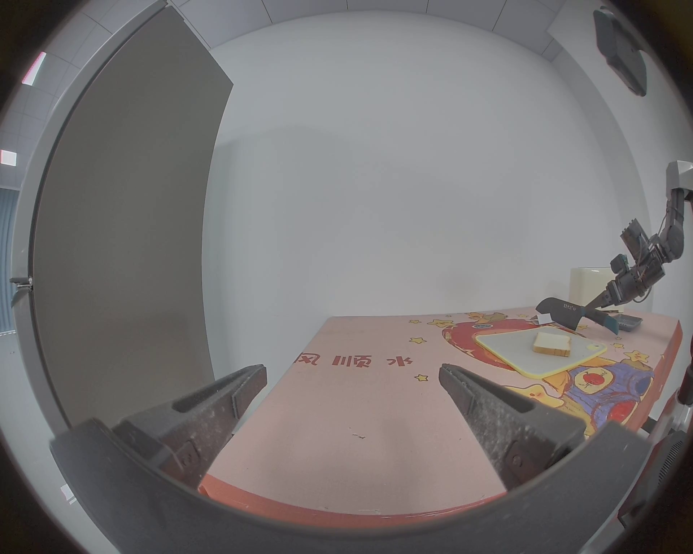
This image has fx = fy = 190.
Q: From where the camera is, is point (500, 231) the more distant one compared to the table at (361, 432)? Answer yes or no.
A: yes
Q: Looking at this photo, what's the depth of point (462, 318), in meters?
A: That's 0.54m.
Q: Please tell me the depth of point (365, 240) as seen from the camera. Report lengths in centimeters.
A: 63cm or so.
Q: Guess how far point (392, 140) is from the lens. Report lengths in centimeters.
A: Its depth is about 61cm.
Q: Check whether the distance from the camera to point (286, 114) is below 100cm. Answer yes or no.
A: yes
